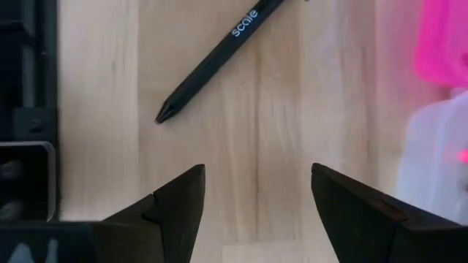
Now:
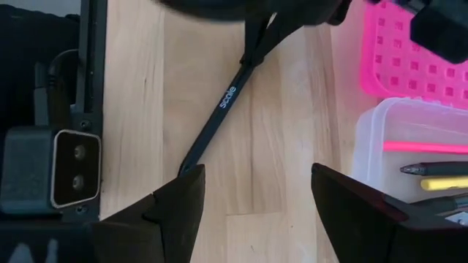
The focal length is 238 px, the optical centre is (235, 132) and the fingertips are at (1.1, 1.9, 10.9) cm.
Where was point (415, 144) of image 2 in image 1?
out of view
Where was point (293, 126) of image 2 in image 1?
[315, 123]
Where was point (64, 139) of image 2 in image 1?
out of view
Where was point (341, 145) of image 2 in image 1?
[381, 154]
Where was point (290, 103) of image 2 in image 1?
[312, 90]
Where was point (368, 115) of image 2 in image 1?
[430, 113]
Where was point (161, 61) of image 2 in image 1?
[134, 36]
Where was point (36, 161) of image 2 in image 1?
out of view
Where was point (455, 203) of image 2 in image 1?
out of view
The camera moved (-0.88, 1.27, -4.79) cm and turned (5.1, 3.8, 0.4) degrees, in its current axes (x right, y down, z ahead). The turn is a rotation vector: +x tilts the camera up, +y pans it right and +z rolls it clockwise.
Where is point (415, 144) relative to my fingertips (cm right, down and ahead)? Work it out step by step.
In image 1: out of view, so can't triangulate
Depth by eye ≈ 18.5 cm
Right of the camera ≈ 14.2 cm
Down from the camera ≈ 0.9 cm
From the fingertips = (right, down, depth) − fingertips = (14.2, 0.9, 18.5) − (1.1, 1.9, 10.9) = (13.1, -1.0, 7.6) cm
If I closed now, would that point be between the fingertips? no
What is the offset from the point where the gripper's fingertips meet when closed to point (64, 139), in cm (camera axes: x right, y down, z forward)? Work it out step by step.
In image 1: out of view, so can't triangulate
Depth by eye ≈ 12.1 cm
Right of the camera = (x − centre x) × depth ÷ focal length = (64 − 235) × 12.1 ÷ 238 = -8.7 cm
Down from the camera = (y − centre y) × depth ÷ focal length = (139 − 132) × 12.1 ÷ 238 = 0.4 cm
From the fingertips = (right, down, depth) − fingertips = (-8.7, 0.4, 12.1) − (1.1, 1.9, 10.9) = (-9.8, -1.5, 1.2) cm
If I closed now, would that point be between the fingertips? no
